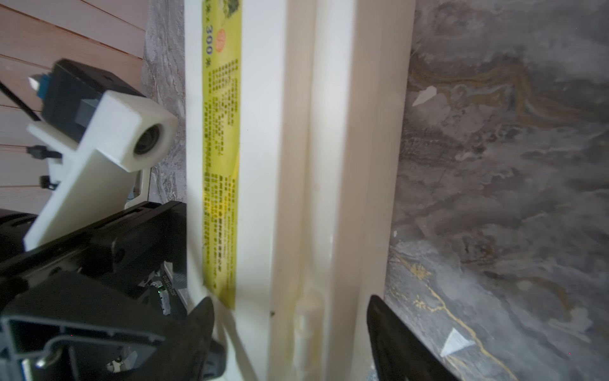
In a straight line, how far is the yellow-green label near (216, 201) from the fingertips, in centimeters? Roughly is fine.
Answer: 6
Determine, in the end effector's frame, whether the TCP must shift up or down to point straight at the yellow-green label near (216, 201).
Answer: up
